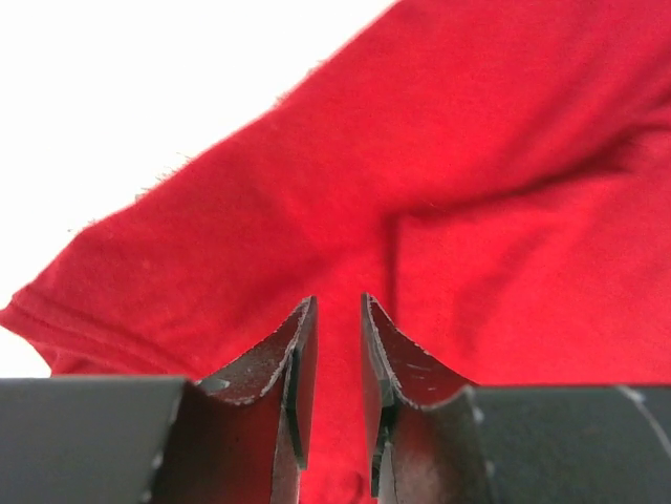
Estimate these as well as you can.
Along the direction of approach, how far does the red cloth near (x=467, y=168) lie ahead of the tips?
[1] 3 cm [2] 23 cm [3] 6 cm [4] 11 cm
[3] 6 cm
Measure the sideways offset of the red cloth near (x=467, y=168) from the jaws.
[1] left by 5 cm [2] right by 5 cm
[2] right by 5 cm
